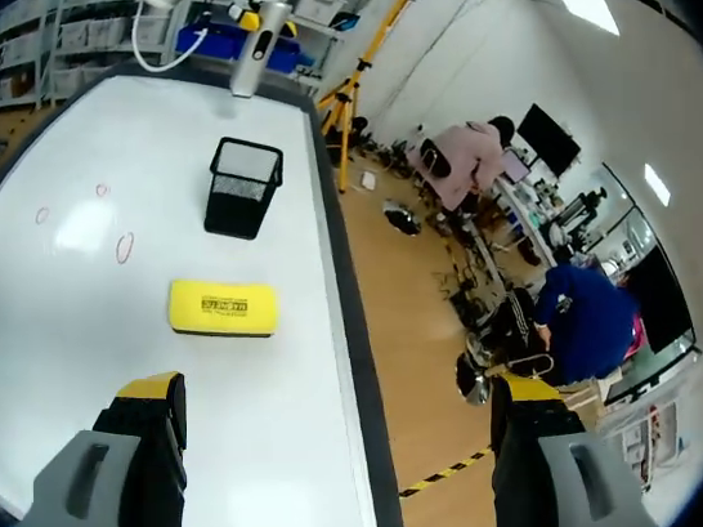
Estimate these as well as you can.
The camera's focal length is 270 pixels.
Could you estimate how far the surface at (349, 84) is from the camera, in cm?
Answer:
The surface at (349, 84) sits about 160.8 centimetres away.
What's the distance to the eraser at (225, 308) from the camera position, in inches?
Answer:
Close to 9.5 inches.
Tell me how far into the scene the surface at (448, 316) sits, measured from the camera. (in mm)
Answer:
The depth is 1709 millimetres.
